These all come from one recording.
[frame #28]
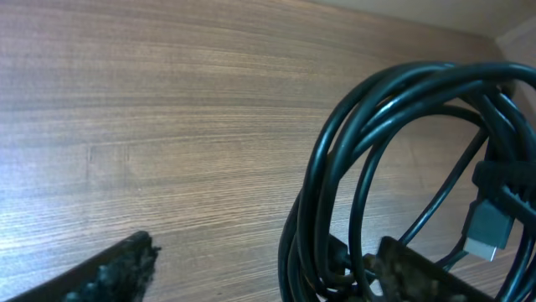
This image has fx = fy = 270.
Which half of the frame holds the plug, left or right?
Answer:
right
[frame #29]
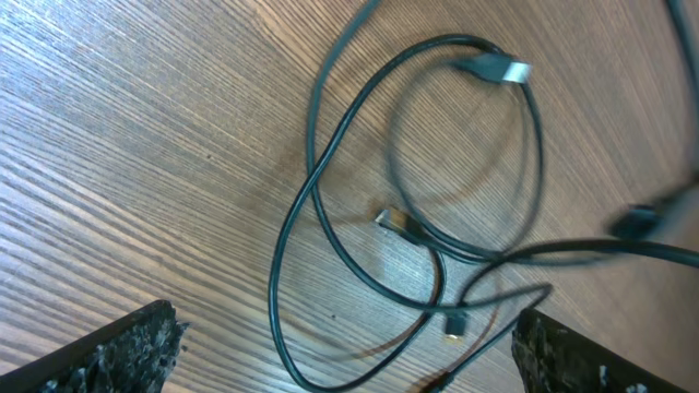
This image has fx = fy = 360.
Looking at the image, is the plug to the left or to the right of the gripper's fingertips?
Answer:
right
